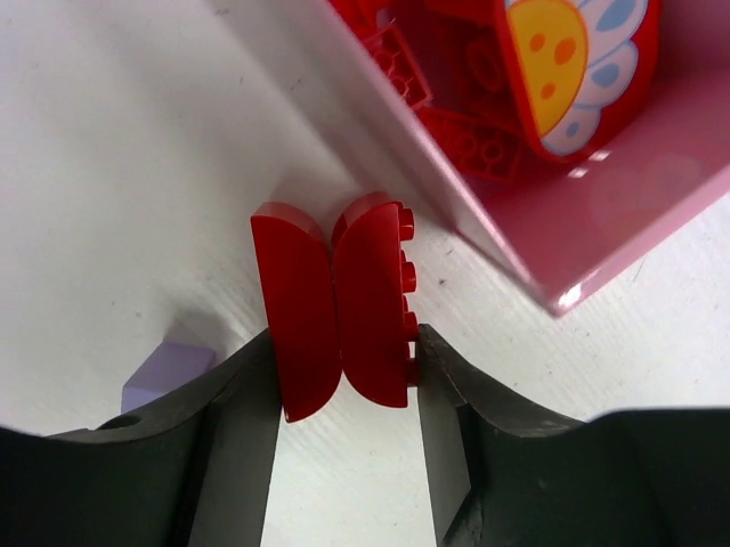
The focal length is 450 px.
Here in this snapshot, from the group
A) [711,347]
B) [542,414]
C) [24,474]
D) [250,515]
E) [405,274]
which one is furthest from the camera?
[711,347]

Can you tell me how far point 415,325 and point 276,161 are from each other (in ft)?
0.225

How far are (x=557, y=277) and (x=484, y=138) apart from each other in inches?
2.40

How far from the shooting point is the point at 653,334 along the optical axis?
6.69 inches

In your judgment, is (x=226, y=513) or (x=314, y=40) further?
(x=314, y=40)

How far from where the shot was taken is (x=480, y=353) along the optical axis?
6.64 inches

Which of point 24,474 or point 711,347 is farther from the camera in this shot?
point 711,347

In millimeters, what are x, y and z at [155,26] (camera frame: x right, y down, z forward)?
(-63, -74, 132)

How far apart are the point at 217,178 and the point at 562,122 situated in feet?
0.338

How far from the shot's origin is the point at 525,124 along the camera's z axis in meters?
0.105

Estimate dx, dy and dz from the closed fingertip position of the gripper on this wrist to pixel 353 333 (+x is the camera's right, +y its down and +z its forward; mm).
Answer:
(1, -3, -16)

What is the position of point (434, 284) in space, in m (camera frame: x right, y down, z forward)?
(0.024, 0.003, 0.160)

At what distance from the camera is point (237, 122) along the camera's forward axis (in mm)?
141

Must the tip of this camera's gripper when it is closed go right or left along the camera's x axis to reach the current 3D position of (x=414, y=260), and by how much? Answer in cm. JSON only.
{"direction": "right", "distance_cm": 2.2}

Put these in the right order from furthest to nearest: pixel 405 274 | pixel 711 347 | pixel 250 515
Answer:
pixel 711 347, pixel 405 274, pixel 250 515

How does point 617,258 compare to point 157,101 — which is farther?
point 157,101

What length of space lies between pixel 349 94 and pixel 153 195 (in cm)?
7.1

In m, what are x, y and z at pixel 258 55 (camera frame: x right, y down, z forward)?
(-0.033, -0.067, 0.136)

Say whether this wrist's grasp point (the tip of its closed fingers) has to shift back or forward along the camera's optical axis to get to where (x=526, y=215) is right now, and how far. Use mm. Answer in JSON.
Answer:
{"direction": "back", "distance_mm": 34}

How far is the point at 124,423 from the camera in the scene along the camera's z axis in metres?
0.074

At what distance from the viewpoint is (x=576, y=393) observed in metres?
0.176

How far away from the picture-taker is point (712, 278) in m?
0.165

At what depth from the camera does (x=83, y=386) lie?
0.164 m

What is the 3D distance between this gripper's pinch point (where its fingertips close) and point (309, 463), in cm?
6.4

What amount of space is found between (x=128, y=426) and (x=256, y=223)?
0.063 metres

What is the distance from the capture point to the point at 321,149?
5.70 inches

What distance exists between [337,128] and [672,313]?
14.1 cm
